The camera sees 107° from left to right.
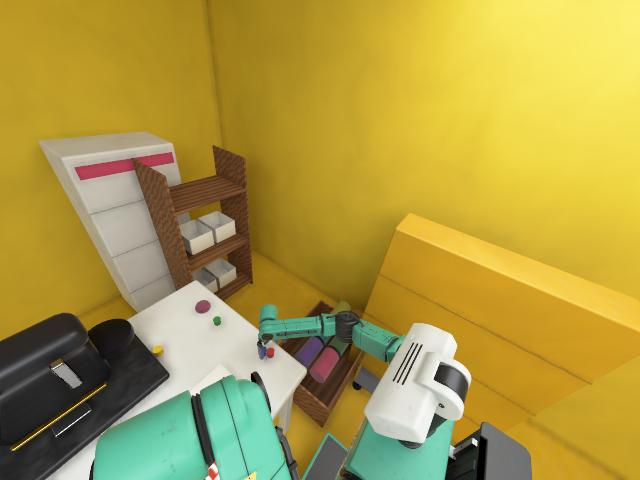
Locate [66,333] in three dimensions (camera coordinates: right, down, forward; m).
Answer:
(-0.775, 0.286, 0.720)

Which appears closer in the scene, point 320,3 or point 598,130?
point 598,130

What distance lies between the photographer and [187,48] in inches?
67.66

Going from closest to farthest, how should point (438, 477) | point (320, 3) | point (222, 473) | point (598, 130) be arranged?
1. point (222, 473)
2. point (438, 477)
3. point (598, 130)
4. point (320, 3)

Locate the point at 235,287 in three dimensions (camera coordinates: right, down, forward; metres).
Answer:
(-0.787, 0.442, 2.193)

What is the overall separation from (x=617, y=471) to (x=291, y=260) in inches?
103.72

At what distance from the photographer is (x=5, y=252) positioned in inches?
55.25

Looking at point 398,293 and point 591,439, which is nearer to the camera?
point 398,293

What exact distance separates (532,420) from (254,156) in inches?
113.98

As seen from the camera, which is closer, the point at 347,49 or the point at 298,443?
the point at 347,49

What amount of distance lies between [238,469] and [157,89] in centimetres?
223.0

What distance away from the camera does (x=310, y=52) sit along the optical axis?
1.43 metres

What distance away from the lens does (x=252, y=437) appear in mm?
197

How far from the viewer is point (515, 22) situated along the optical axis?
0.93m

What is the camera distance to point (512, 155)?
1.10 m

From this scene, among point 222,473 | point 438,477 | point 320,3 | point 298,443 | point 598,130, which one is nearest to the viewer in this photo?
point 222,473

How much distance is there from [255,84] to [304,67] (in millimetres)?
471

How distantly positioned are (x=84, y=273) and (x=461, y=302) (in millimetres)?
2523

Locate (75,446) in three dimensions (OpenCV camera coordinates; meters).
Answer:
(-0.756, 0.638, 0.728)

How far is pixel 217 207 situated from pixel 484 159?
2.35 metres

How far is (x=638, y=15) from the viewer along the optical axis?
0.78m

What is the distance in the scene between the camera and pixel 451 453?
50.1 cm

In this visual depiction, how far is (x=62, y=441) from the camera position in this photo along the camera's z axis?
733mm
